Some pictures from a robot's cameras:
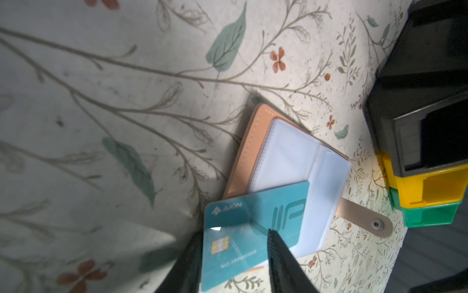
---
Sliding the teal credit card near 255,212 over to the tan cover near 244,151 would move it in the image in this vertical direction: up.
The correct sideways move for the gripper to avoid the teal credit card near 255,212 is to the left.
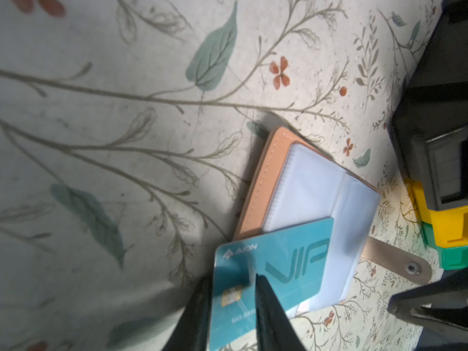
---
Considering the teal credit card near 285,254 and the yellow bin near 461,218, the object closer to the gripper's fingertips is the teal credit card.
